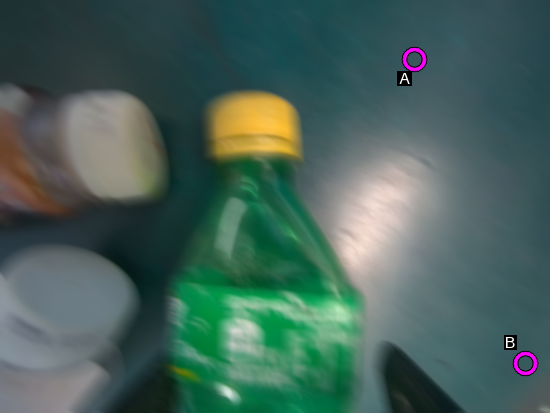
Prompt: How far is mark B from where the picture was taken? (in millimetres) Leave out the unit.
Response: 120

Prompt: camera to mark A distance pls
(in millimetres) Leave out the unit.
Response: 98

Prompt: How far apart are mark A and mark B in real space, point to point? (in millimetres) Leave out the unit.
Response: 160

